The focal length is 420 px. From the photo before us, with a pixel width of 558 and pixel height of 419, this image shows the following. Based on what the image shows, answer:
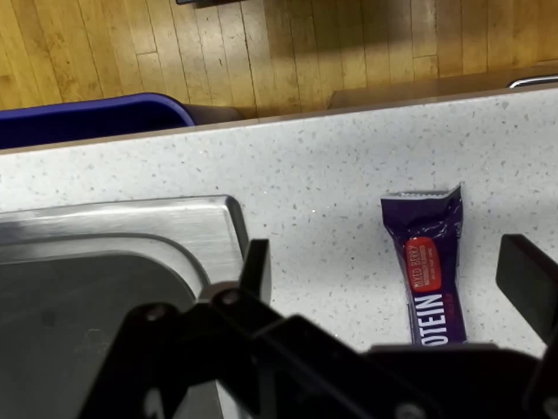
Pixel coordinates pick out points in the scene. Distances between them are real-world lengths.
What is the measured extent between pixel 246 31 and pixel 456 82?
53.0 cm

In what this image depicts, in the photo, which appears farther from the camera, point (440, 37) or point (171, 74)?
point (171, 74)

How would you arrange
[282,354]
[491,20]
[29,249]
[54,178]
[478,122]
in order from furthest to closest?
[491,20]
[29,249]
[54,178]
[478,122]
[282,354]

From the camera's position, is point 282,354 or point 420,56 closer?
point 282,354

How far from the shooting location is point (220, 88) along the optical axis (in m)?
1.122

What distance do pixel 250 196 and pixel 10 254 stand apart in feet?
0.613

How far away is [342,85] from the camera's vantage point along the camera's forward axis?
3.533 feet

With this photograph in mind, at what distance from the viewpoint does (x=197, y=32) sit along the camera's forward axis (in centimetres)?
108.3

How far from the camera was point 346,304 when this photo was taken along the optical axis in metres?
0.295

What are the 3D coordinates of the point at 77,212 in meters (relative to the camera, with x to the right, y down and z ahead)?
(-0.137, 0.002, 0.298)

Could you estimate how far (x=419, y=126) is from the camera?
24.9 cm

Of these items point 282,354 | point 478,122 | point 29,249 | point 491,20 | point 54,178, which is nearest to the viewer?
point 282,354

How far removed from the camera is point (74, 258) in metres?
0.321

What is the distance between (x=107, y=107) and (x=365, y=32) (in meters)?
0.670

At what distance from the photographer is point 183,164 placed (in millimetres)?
278

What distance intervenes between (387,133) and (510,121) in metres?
0.071

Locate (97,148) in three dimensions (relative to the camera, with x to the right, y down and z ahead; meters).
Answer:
(-0.118, -0.040, 0.283)

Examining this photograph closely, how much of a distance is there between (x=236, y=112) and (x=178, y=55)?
20.4cm

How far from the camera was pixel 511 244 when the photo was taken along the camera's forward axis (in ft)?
0.472

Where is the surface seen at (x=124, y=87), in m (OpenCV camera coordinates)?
(-0.411, -0.326, 1.157)

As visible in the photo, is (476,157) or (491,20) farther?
(491,20)

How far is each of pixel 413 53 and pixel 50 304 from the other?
0.969 m

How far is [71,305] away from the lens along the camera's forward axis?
1.125 feet
